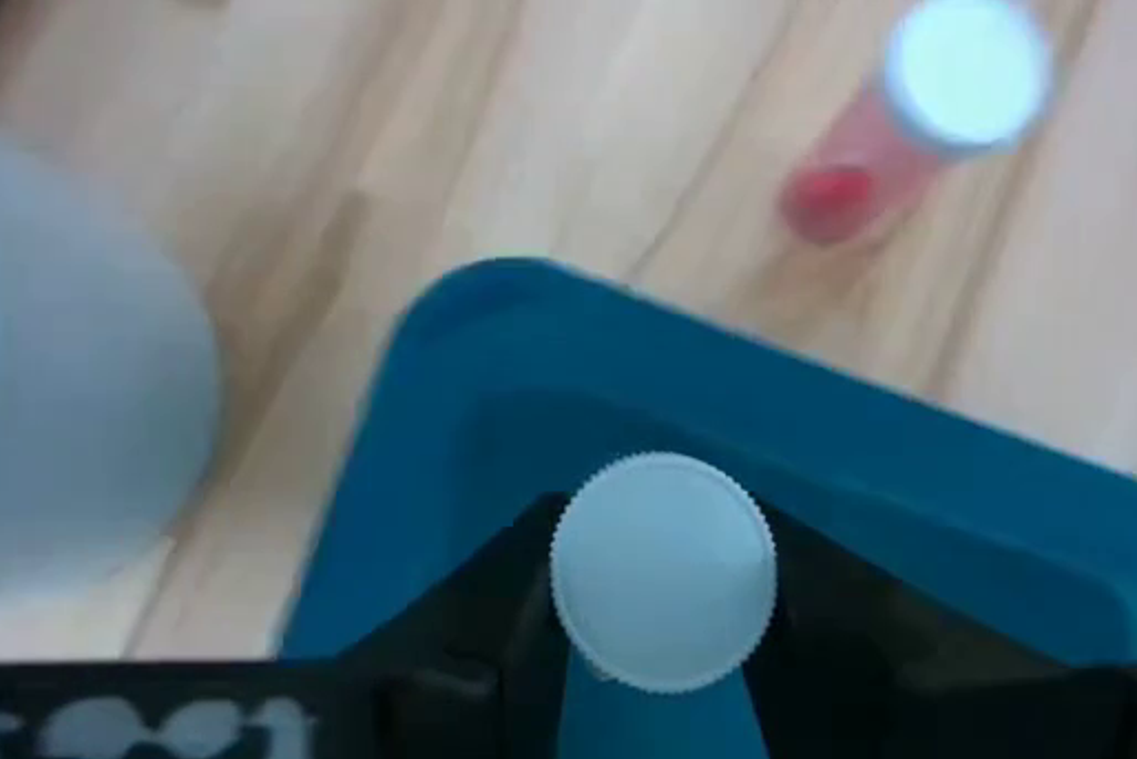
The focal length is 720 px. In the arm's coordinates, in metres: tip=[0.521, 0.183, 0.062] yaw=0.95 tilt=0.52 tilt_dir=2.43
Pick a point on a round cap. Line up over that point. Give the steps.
Round cap: at (662, 516)
Spot straight below the gripper: (656, 525)
Error right in the image ≈ -0.003 m
Error up in the image ≈ 0.001 m
Image right, in the arm's axes = (cos(yaw), sin(yaw)) = (cos(0.95), sin(0.95)) = (0.582, 0.813)
Image up, in the arm's axes = (-sin(yaw), cos(yaw)) = (-0.813, 0.582)
Move = error right × image right + error up × image up = -0.003 × (0.582, 0.813) + 0.001 × (-0.813, 0.582) = (-0.003, -0.002) m
Target = tip + move = (0.521, 0.183) + (-0.003, -0.002) = (0.518, 0.181) m
Length of the move = √((-0.003)² + (-0.002)²) = 0.004 m
Lined up before moving (within 0.02 m)? 0.004 < 0.02, so yes
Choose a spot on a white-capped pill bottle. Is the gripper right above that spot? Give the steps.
White-capped pill bottle: at (662, 574)
Spot straight below the gripper: (656, 525)
Error right in the image ≈ -0.004 m
Error up in the image ≈ -0.005 m
Image right, in the arm's axes = (cos(yaw), sin(yaw)) = (cos(0.95), sin(0.95)) = (0.582, 0.813)
Image up, in the arm's axes = (-sin(yaw), cos(yaw)) = (-0.813, 0.582)
Move = error right × image right + error up × image up = -0.004 × (0.582, 0.813) + (-0.005) × (-0.813, 0.582) = (0.002, -0.006) m
Target = tip + move = (0.521, 0.183) + (0.002, -0.006) = (0.523, 0.177) m
Length of the move = √(0.002² + (-0.006)²) = 0.006 m
Lined up (within 0.02 m)? 0.006 < 0.02, so yes
